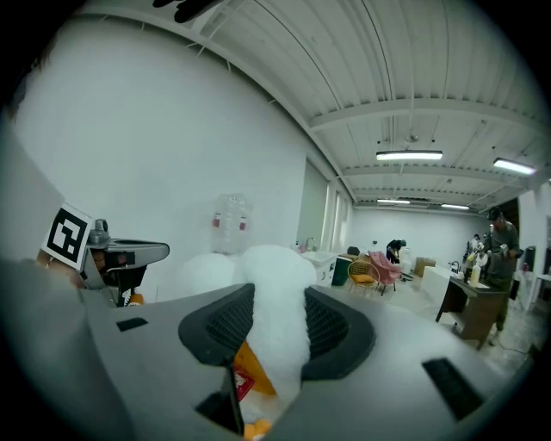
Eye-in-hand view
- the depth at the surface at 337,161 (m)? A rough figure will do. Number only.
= 2.8
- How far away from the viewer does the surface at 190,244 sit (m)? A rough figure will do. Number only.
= 0.9
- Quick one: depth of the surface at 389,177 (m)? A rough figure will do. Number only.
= 2.8
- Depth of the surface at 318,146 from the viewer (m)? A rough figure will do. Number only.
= 2.1
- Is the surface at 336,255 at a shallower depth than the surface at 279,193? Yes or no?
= no
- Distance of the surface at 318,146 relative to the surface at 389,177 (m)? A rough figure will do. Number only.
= 2.4
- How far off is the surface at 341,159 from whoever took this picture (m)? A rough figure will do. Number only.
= 2.7
